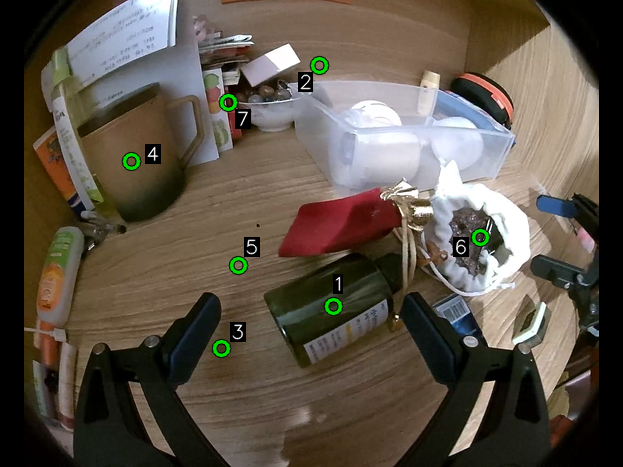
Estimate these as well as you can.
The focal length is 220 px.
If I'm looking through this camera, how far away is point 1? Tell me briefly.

About 0.087 m from the camera.

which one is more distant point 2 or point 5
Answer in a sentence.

It's point 2.

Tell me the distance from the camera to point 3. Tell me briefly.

0.107 m from the camera.

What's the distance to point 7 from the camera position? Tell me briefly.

Roughly 0.215 m from the viewpoint.

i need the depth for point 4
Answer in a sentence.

The camera is 0.128 m from point 4.

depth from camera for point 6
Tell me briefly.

About 0.108 m from the camera.

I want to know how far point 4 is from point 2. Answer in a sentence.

That's roughly 0.314 m.

